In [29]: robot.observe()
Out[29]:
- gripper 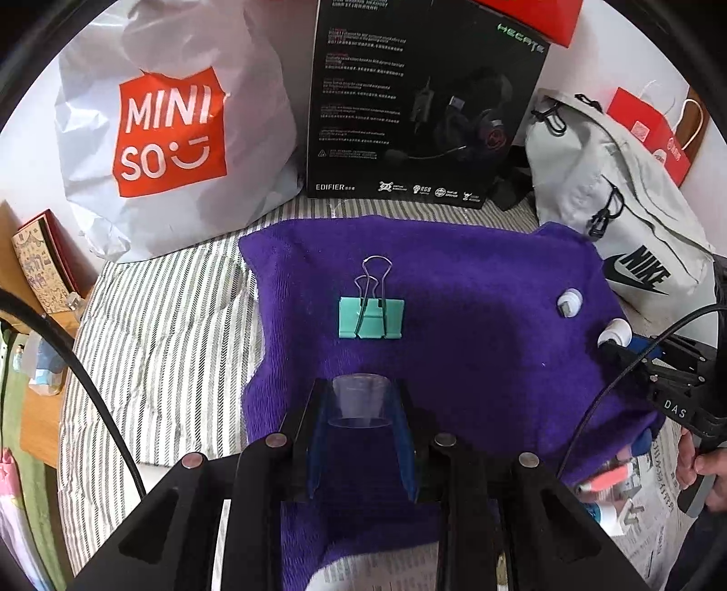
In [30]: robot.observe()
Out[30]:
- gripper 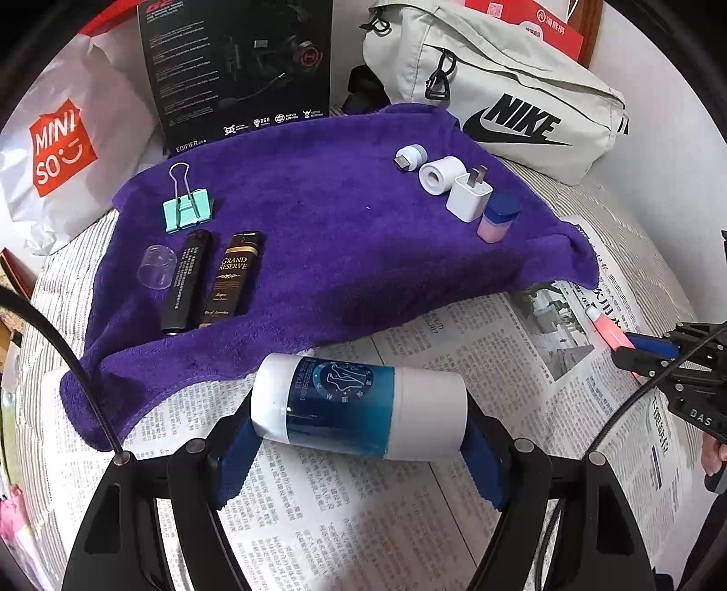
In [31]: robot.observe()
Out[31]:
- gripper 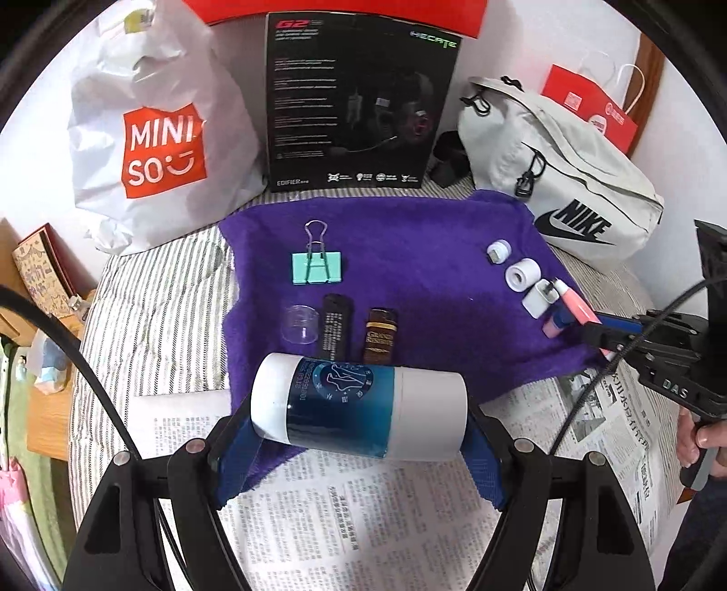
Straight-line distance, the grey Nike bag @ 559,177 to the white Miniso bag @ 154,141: 44.2 centimeters.
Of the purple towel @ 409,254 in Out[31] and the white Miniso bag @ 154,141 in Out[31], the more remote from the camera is the purple towel.
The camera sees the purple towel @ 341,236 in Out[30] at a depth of 18.5 centimeters.
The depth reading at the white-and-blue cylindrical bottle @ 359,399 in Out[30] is 8.8 centimeters.
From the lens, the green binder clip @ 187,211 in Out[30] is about 18.1 centimeters away.
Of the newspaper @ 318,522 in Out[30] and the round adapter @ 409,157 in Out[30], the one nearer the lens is the newspaper.
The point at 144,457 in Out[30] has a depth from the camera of 10.9 centimeters.
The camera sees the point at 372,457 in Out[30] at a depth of 9.0 centimeters.
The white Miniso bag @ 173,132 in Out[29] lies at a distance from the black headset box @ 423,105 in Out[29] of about 20.1 centimeters.
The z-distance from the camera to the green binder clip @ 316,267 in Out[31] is 23.7 centimeters.
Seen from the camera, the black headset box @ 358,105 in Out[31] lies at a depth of 24.6 centimeters.
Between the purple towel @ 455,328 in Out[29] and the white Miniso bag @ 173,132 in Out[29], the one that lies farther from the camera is the purple towel.
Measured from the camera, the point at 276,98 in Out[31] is 21.8 centimeters away.
